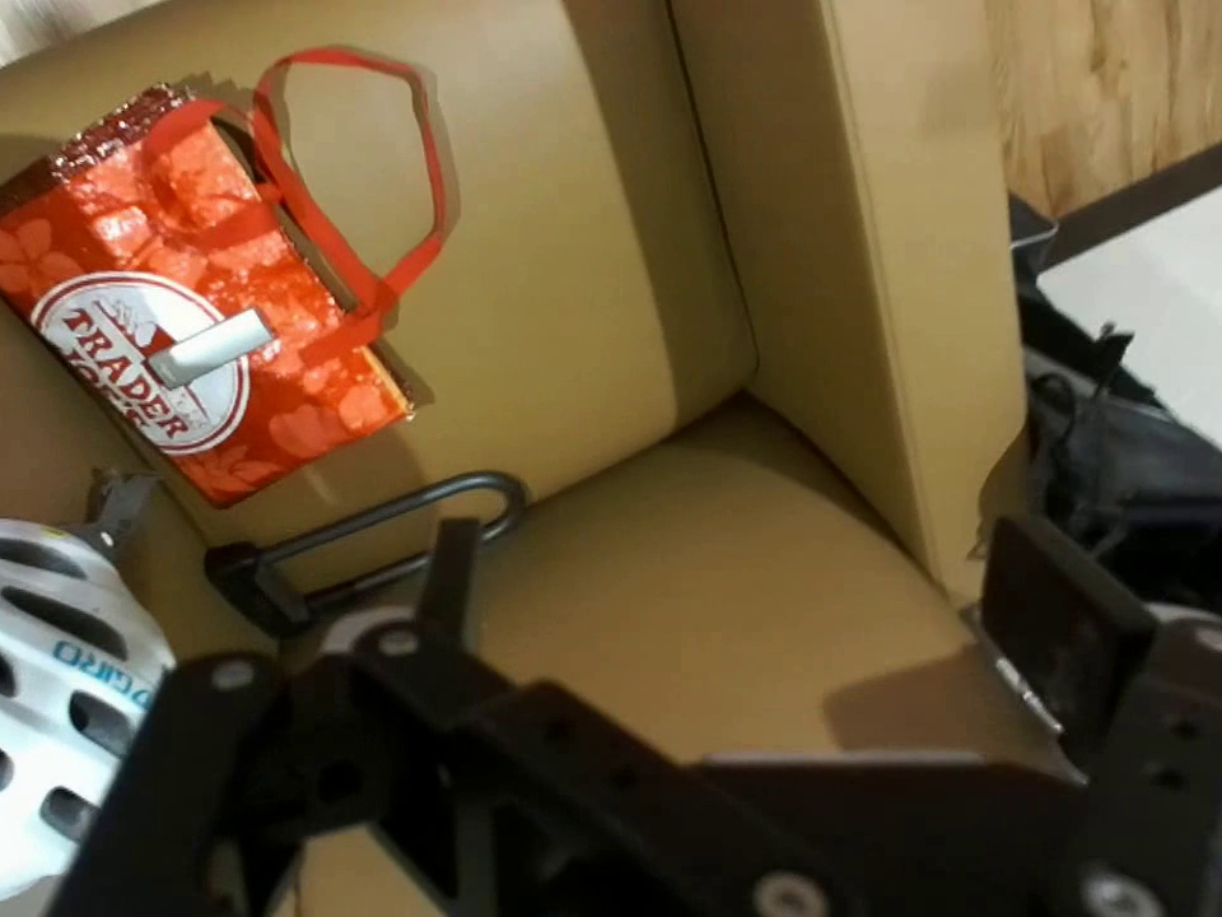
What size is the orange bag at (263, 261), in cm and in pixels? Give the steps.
Actual span ≈ 31.7 cm
Edges: (81, 376), (437, 153)
Span in pixels = √((437 − 81)² + (376 − 153)²) = 420 px
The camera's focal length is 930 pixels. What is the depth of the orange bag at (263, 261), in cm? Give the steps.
Distance from the camera = focal length × actual span / span in pixels = 930 × 31.7 / 420 = 70.2 cm
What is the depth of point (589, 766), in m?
0.087
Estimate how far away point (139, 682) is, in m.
0.492
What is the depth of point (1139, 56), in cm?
130.4
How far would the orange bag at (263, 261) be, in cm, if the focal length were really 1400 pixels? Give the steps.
Distance from the camera = focal length × actual span / span in pixels = 1400 × 31.7 / 420 = 105.7 cm
